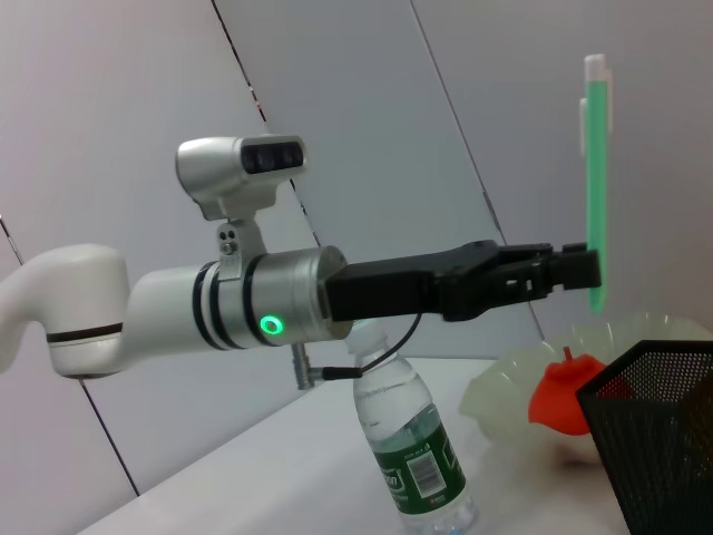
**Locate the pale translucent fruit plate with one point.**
x=524, y=385

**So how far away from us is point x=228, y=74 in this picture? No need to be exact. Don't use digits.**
Forty-one inches

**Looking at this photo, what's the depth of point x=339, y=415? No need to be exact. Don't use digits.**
Thirty-six inches

